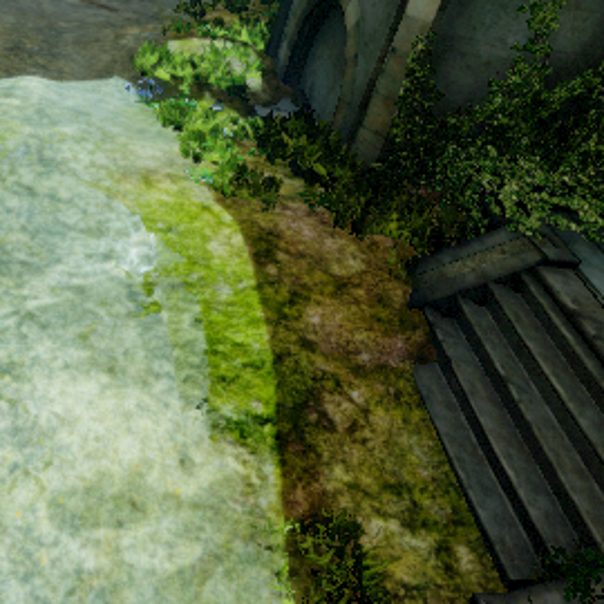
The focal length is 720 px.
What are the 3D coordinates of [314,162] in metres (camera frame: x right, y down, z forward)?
(0.10, -2.03, 10.36)

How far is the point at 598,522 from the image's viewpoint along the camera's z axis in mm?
7071

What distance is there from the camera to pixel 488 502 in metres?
7.40

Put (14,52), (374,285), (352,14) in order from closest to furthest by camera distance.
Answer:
1. (374,285)
2. (352,14)
3. (14,52)

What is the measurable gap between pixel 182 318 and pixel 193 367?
64cm

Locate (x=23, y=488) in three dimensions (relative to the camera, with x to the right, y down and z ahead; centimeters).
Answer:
(-230, 152, 572)

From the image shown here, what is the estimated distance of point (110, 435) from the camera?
6.27 metres

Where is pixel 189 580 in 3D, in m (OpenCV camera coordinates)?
(-0.96, 2.16, 5.90)

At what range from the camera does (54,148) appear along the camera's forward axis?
29.7 feet

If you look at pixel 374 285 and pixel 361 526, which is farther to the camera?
pixel 374 285

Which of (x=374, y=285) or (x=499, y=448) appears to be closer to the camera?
(x=499, y=448)

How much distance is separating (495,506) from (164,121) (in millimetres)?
6717

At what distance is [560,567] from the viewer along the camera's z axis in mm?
6710

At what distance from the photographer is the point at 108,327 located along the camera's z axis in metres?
7.05

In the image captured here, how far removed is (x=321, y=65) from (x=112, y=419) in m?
8.17

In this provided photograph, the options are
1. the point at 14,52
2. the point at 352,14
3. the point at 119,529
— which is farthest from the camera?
the point at 14,52

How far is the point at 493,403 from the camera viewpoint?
8.09 meters

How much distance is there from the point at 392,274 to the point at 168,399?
3.54 m

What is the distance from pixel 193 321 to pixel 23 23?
8.69 metres

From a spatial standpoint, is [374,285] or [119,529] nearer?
[119,529]

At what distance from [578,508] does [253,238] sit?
4.22 meters

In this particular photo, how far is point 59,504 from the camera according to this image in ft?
18.9

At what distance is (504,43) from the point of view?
9607mm
